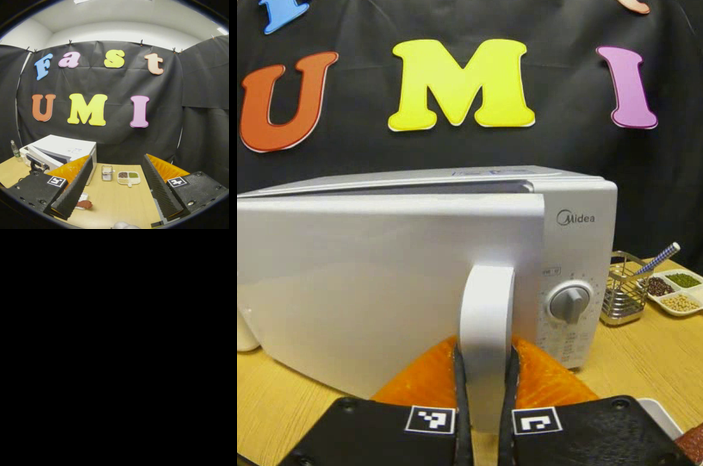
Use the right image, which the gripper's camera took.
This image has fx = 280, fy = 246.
Q: What depth does the camera see point 535,263 at?
A) 12.4 centimetres
B) 31.0 centimetres
C) 19.6 centimetres
A: A
Q: What depth does the camera see the round dial near 570,301 at?
A) 22.4 centimetres
B) 13.7 centimetres
A: A
Q: What depth does the camera see the white microwave oven near 424,265 at?
A) 20.2 centimetres
B) 12.9 centimetres
A: B
Q: What depth does the camera see point 681,344 at?
A) 18.1 centimetres
B) 11.9 centimetres
C) 27.7 centimetres
A: C
Q: What depth does the camera see the door near 372,284 at?
A) 13.7 centimetres
B) 9.2 centimetres
A: A
